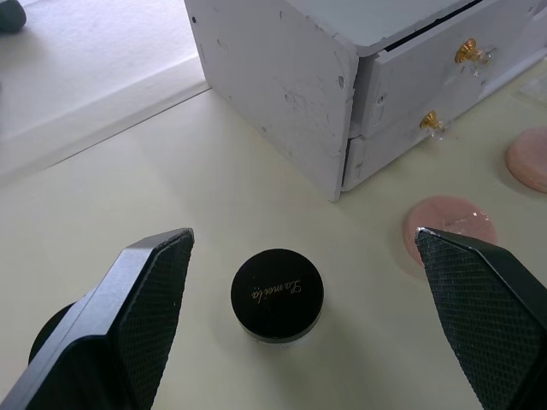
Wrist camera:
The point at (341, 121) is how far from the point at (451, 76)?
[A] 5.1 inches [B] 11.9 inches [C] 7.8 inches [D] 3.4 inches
D

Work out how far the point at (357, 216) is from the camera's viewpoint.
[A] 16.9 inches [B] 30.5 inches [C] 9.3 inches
C

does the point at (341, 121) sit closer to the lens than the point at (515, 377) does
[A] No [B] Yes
A

